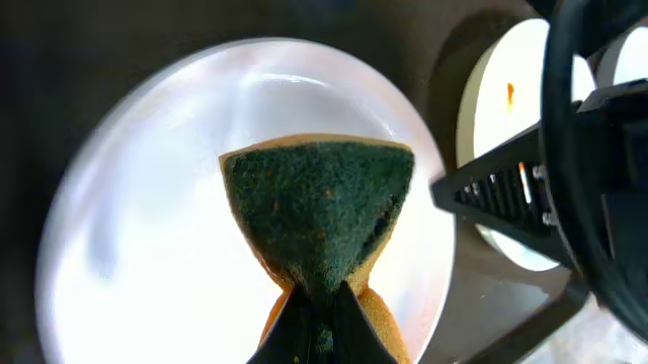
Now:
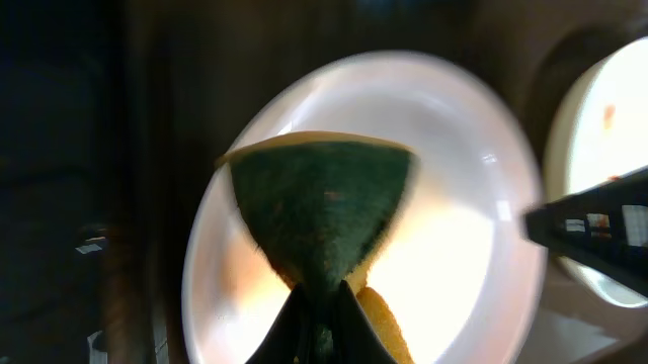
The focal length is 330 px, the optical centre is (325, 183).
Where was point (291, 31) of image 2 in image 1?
[178, 39]
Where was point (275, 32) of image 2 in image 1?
[162, 42]
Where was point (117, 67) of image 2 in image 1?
out of view
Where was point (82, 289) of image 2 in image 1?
out of view
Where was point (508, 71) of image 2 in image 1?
[409, 59]
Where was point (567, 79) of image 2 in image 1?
[467, 62]
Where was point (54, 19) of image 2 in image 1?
out of view
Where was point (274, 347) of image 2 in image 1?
on the gripper
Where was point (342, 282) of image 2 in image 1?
on the gripper
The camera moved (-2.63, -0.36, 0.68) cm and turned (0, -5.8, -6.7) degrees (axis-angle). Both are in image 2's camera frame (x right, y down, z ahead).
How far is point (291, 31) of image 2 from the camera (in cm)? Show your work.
Match in image 1: (178, 39)
Lens distortion: small
With the camera's turn undone = (178, 39) rotated by (0, 5.8, 6.7) degrees = (233, 30)
Parallax in x = 233 - 291 = -58 px
Pixels from centre = 233 - 325 = -92 px
Depth = (focal length * move right - pixels from centre * move ahead) / parallax = (330 * (-2.63) - (-92) * 0.68) / (-58) = (-867.9 - (-62.56)) / (-58) = -805.34 / (-58) = 13.9 cm
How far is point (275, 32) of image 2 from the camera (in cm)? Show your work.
Match in image 1: (162, 42)
Lens distortion: small
With the camera's turn undone = (162, 42) rotated by (0, 5.8, 6.7) degrees = (218, 32)
Parallax in x = 218 - 275 = -57 px
Pixels from centre = 218 - 325 = -107 px
Depth = (focal length * move right - pixels from centre * move ahead) / parallax = (330 * (-2.63) - (-107) * 0.68) / (-57) = (-867.9 - (-72.76)) / (-57) = -795.14 / (-57) = 13.9 cm
